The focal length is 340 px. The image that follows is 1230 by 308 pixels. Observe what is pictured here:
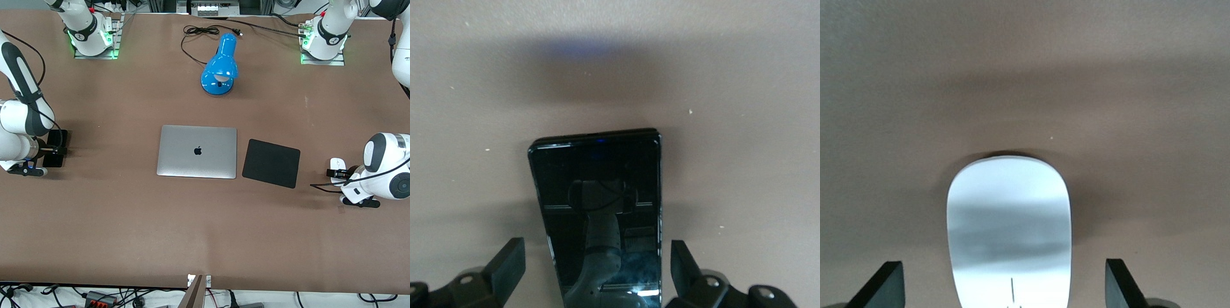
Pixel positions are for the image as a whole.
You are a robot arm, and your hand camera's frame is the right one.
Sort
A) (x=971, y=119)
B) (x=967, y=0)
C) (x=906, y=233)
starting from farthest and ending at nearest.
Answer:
(x=906, y=233) → (x=971, y=119) → (x=967, y=0)

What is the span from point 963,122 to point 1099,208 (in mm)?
81

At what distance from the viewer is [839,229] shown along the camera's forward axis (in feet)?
0.587

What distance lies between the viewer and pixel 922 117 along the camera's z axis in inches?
5.88

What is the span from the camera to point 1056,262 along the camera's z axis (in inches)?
6.69

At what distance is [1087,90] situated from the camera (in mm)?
144

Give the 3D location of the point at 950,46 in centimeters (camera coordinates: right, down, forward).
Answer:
(-3.0, -4.3, 13.4)

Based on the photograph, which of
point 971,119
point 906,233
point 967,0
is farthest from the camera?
point 906,233

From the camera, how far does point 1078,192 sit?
0.558ft

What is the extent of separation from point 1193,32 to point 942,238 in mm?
153

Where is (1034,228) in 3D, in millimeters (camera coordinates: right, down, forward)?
(5, 35, 162)

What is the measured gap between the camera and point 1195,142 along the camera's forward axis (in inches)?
6.16

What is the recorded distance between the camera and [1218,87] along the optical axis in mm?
144

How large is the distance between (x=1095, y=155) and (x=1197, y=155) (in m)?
0.049

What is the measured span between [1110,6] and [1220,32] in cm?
4.6

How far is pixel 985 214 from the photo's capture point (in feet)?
0.522

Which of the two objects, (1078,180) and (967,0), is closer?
(967,0)

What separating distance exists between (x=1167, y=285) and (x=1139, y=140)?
10.0 cm

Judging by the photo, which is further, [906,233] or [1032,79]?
[906,233]

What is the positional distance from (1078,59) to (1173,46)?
38 millimetres

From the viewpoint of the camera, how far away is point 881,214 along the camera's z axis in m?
0.175

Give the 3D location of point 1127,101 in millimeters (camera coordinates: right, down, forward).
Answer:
(44, -23, 146)

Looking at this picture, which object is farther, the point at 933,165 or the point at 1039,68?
the point at 933,165
